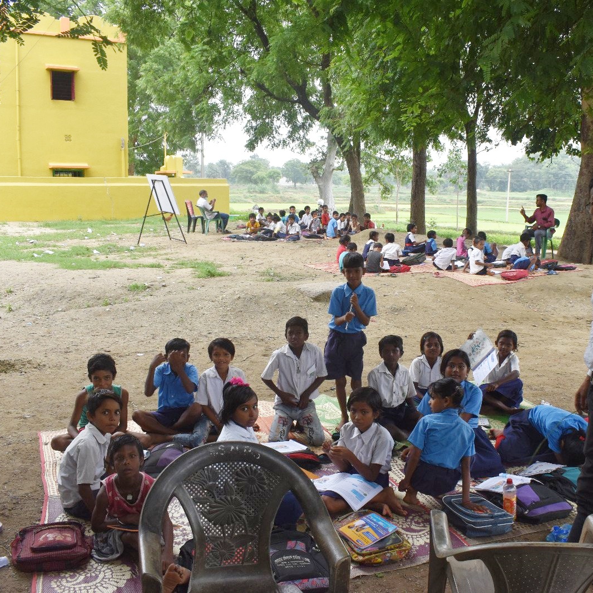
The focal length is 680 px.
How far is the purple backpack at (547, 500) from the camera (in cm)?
413.3
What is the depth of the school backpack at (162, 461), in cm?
457.4
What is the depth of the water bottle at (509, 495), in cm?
406.6
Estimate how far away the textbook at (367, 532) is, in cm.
374.6
